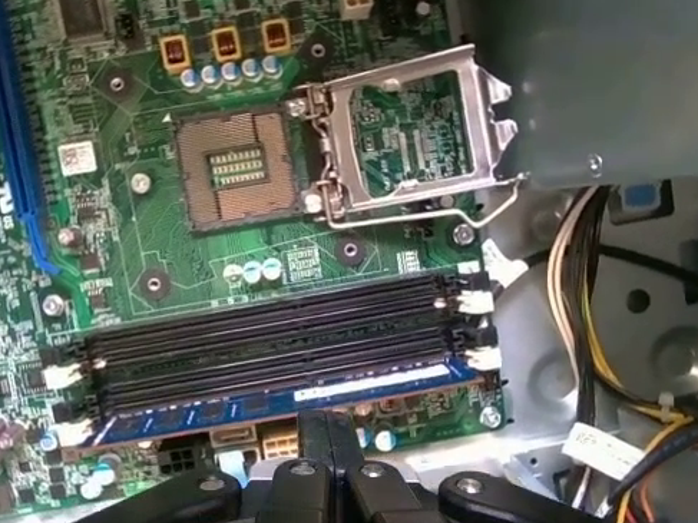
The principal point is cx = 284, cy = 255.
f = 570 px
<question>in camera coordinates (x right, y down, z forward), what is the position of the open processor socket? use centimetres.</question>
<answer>(-1.8, -3.1, 21.0)</answer>
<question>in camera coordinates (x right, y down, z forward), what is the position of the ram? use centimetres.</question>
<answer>(0.0, 5.0, 19.4)</answer>
